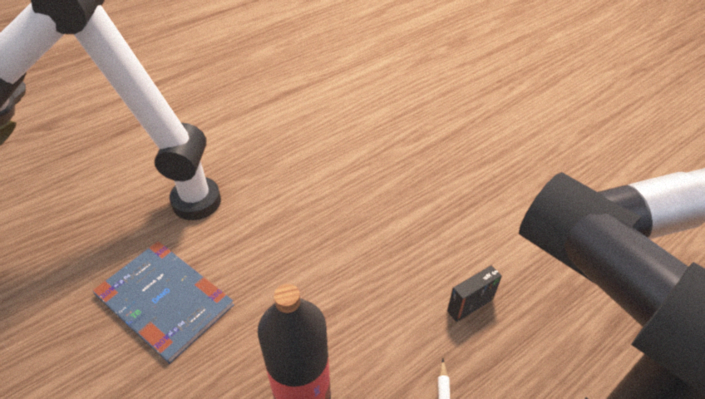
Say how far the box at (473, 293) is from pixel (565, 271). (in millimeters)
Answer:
239 mm
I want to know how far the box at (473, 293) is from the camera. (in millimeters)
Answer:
908 mm
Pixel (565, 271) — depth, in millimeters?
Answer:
1031 mm
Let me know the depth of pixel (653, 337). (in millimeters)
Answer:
471 mm
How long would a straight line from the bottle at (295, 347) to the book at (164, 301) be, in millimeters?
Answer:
411 mm
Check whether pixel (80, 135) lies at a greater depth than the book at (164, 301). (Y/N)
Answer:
Y
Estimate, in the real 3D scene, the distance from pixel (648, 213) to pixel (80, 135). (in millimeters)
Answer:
1207 mm
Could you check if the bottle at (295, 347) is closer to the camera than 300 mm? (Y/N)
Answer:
N
